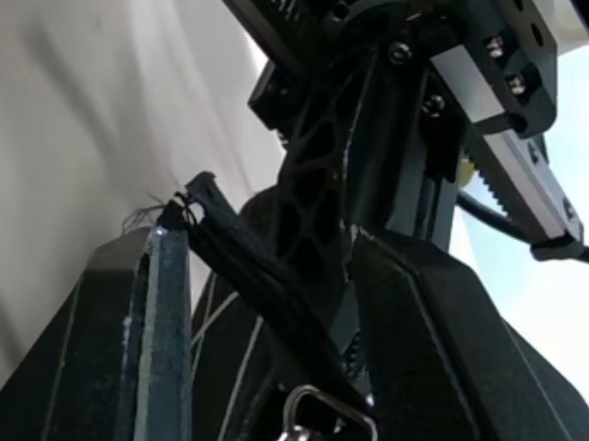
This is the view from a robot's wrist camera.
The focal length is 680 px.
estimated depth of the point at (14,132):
0.161 meters
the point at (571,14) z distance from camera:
0.141 meters
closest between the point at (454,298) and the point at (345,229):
The point at (454,298)
